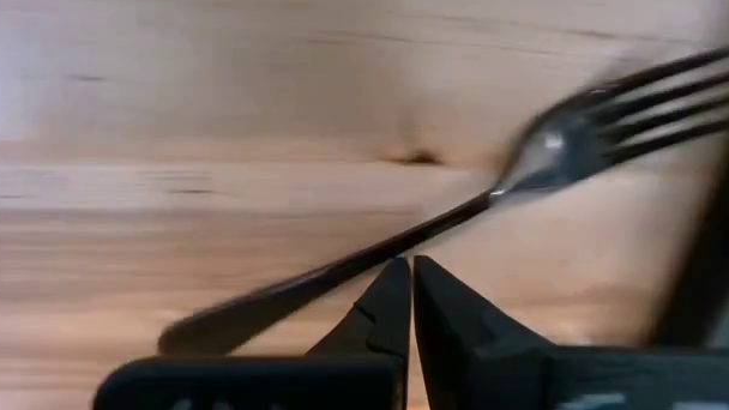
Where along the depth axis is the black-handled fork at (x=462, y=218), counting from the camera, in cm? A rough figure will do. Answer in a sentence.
In this image, the depth of the black-handled fork at (x=462, y=218) is roughly 11 cm.
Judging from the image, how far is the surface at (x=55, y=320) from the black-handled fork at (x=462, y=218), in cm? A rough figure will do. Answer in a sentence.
A string stretched from the surface at (x=55, y=320) to the black-handled fork at (x=462, y=218) would measure 12 cm.
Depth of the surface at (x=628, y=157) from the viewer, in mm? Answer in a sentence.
Seen from the camera, the surface at (x=628, y=157) lies at a depth of 110 mm.
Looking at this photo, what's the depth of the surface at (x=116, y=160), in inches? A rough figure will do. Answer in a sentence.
In this image, the depth of the surface at (x=116, y=160) is roughly 4 in.
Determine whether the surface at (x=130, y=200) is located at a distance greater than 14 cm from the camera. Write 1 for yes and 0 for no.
0
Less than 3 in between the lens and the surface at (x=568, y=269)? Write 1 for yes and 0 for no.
0
